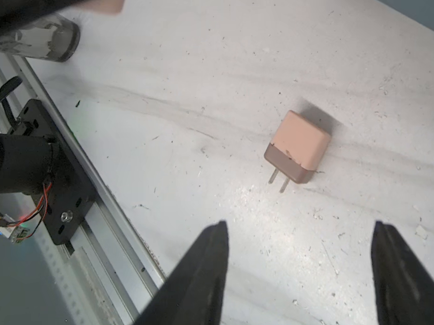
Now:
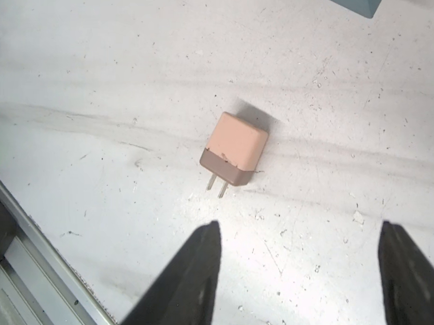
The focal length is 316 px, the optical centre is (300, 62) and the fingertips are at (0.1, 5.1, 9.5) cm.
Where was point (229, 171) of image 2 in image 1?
[292, 168]
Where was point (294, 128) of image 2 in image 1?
[357, 133]
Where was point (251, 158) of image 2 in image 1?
[314, 158]
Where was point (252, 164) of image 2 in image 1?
[314, 164]
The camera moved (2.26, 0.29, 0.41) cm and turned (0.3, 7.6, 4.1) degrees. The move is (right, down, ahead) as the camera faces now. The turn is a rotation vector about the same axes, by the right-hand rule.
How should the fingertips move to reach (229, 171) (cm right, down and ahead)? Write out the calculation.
Match in image 1: (292, 168)
Lens distortion: small
Corrected for the turn = (292, 168) rotated by (-0.3, -7.6, -4.1) degrees = (257, 173)
Shift in x = 257 − 229 = 28 px
Pixels from centre = 257 − 300 = -43 px
Depth = (focal length × move right − pixels from centre × move ahead) ÷ shift = (316 × 2.26 − (-43) × 0.41) ÷ 28 = (714.16 − (-17.63)) ÷ 28 = 731.79 ÷ 28 = 26.1 cm
Right of the camera ≈ -5.9 cm
Down from the camera ≈ 8.4 cm
Offset = (right, down, depth) − fingertips = (-5.9, 8.4, 26.1) − (0.1, 5.1, 9.5) = (-6.0, 3.3, 16.6) cm
Between the fingers? no
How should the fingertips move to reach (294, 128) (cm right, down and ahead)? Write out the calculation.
Match in image 1: (357, 133)
Lens distortion: small
Corrected for the turn = (357, 133) rotated by (-0.3, -7.6, -4.1) degrees = (319, 131)
Shift in x = 319 − 294 = 25 px
Pixels from centre = 319 − 300 = 19 px
Depth = (focal length × move right − pixels from centre × move ahead) ÷ shift = (316 × 2.26 − 19 × 0.41) ÷ 25 = (714.16 − 7.79) ÷ 25 = 706.37 ÷ 25 = 28.3 cm
Right of the camera ≈ -0.5 cm
Down from the camera ≈ 5.5 cm
Offset = (right, down, depth) − fingertips = (-0.5, 5.5, 28.3) − (0.1, 5.1, 9.5) = (-0.6, 0.4, 18.8) cm
Between the fingers? no
